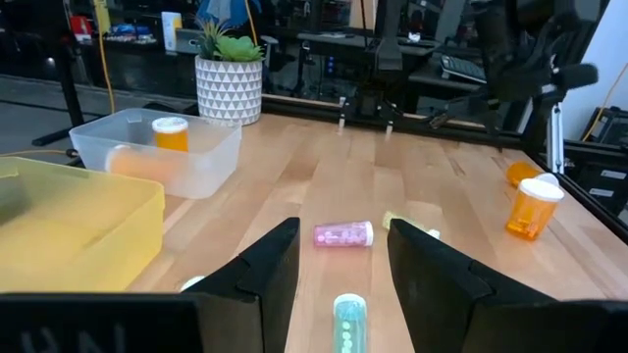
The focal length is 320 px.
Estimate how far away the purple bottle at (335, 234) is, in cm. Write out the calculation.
Physical size ≈ 6.3 cm
Opposite edges: (314, 236), (372, 233)
Size in the image = sqrt((372 - 314)^2 + (236 - 233)^2) = 58 px
Depth = focal length * physical size / size in the image = 320 * 6.3 / 58 = 34.8 cm
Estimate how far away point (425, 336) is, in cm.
7.8
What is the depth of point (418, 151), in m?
0.63
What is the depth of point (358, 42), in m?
1.14
